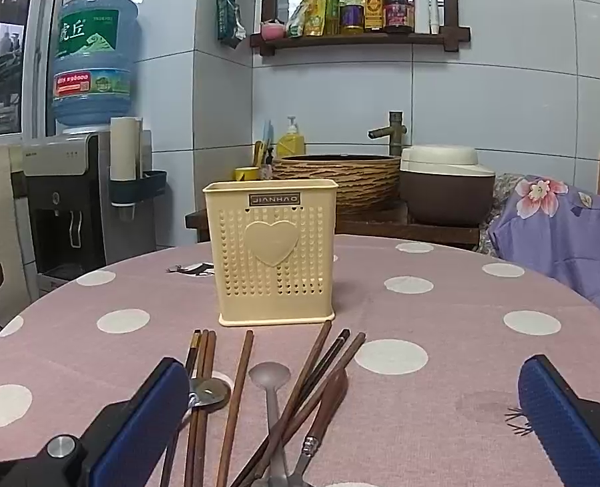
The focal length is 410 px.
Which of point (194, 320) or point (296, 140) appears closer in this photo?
point (194, 320)

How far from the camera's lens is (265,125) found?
4.773ft

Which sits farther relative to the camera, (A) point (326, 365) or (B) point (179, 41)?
(B) point (179, 41)

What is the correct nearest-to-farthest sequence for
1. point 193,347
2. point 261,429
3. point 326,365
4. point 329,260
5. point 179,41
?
point 261,429 < point 326,365 < point 193,347 < point 329,260 < point 179,41

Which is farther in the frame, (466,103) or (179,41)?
(466,103)

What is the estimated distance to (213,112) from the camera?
1.246 meters

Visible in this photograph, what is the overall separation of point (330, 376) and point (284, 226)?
16.5 cm

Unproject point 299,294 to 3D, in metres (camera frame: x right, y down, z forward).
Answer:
(-0.001, 0.057, 0.459)

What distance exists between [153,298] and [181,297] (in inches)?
1.61

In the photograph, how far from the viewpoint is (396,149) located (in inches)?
51.32

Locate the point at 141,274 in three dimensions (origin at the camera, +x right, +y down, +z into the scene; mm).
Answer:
(-263, 51, 644)

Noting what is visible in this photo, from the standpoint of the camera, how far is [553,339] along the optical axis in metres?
0.379

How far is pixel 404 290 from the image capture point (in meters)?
0.552

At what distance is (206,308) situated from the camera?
1.692 ft

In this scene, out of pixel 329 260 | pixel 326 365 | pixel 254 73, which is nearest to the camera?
pixel 326 365

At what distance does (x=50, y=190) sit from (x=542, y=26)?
166.7cm

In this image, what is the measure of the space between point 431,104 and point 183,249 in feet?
3.212

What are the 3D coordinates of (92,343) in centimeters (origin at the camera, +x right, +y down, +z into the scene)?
(-23.8, 11.1, 41.5)

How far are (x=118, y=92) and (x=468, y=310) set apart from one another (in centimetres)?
108.5

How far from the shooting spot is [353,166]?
40.06 inches

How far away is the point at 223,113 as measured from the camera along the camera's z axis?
4.318 feet

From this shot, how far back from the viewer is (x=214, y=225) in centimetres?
43.1

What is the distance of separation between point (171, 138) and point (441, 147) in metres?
0.785
